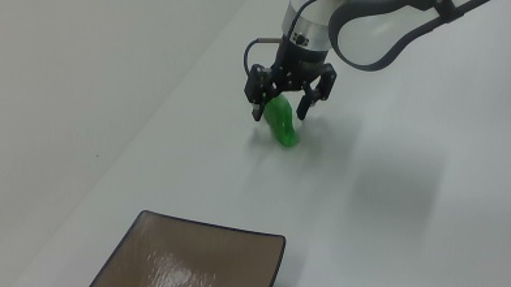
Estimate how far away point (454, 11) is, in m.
0.979
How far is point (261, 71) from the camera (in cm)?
122.5
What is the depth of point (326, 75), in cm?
127.9
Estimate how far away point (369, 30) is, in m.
1.016
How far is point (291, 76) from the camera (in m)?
1.246
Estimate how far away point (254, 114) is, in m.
1.293
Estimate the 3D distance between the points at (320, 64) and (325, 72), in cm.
6.2
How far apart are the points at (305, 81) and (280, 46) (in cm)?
7.4
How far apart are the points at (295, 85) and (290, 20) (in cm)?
13.2
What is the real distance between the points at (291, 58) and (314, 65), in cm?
3.9
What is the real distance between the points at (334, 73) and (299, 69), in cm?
8.7
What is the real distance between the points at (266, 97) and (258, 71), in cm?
5.4
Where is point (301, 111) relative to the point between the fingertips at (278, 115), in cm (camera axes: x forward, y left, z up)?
0.6, -4.0, 0.7
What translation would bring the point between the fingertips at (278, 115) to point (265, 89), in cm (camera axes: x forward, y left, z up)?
-4.6, 2.3, 3.9
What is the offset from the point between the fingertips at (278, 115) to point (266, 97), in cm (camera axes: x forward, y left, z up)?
-6.1, 2.2, 2.5
